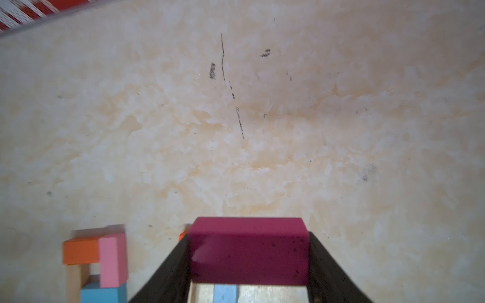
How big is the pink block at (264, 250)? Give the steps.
Real span ≈ 5.2 cm
Edge pixels: (189, 249), (308, 251)
Span in pixels = √((308 − 189)² + (251 − 249)²) = 119 px
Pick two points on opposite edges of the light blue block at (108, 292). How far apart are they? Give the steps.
Real span ≈ 6.3 cm
Edge pixels: (80, 292), (126, 292)
Span in pixels = 126 − 80 = 46 px
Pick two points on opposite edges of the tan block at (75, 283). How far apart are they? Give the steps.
Real span ≈ 2.8 cm
Edge pixels: (66, 283), (87, 283)
Span in pixels = 87 − 66 = 21 px
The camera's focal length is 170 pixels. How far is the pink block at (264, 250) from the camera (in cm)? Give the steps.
Distance from the camera = focal length × real span ÷ span in pixels = 170 × 5.2 ÷ 119 = 7.4 cm
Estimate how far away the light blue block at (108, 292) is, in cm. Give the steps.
Distance from the camera = focal length × real span ÷ span in pixels = 170 × 6.3 ÷ 46 = 23.3 cm
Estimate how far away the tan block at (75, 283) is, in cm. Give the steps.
Distance from the camera = focal length × real span ÷ span in pixels = 170 × 2.8 ÷ 21 = 22.7 cm
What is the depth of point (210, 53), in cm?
25.2
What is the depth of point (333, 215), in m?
0.207
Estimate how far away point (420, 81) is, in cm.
20.5
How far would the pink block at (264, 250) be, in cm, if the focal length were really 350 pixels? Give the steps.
Distance from the camera = focal length × real span ÷ span in pixels = 350 × 5.2 ÷ 119 = 15.3 cm
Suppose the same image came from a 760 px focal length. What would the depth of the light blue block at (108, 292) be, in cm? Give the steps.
Distance from the camera = focal length × real span ÷ span in pixels = 760 × 6.3 ÷ 46 = 104.1 cm
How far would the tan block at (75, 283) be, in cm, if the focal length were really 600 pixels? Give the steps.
Distance from the camera = focal length × real span ÷ span in pixels = 600 × 2.8 ÷ 21 = 80.0 cm
